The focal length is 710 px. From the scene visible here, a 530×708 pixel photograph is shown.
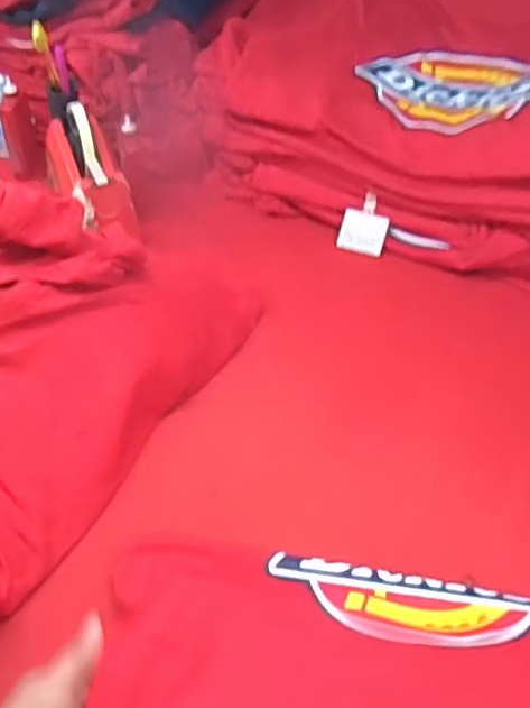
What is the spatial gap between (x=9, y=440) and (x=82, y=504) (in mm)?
85

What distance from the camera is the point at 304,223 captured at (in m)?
0.948

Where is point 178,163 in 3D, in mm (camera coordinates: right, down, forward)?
(-115, -242, 972)

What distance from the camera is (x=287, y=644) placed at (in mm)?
516

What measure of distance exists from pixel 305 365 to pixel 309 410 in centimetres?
6.6

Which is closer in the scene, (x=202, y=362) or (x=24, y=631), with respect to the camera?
(x=24, y=631)

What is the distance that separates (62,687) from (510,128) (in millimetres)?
723

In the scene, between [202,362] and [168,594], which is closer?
[168,594]

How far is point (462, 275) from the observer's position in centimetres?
88.2

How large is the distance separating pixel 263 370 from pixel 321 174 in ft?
0.949

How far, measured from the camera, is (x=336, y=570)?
575 millimetres

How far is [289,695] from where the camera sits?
48.2 cm

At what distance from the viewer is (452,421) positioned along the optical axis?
0.726m

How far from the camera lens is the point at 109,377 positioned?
661 millimetres

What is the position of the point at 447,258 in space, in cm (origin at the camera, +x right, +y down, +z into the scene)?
(20.9, -10.5, 89.1)

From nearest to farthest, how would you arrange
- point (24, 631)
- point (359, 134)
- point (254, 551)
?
point (24, 631), point (254, 551), point (359, 134)

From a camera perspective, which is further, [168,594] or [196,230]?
[196,230]

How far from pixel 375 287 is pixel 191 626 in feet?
1.597

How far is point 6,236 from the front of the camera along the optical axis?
643 mm

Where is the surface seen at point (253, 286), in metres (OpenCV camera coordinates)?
(-0.015, -0.074, 0.850)

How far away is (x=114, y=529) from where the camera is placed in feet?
1.949

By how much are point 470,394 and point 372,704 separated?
0.363 m

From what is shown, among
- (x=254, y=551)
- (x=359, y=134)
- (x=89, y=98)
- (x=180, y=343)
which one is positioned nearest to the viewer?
(x=254, y=551)
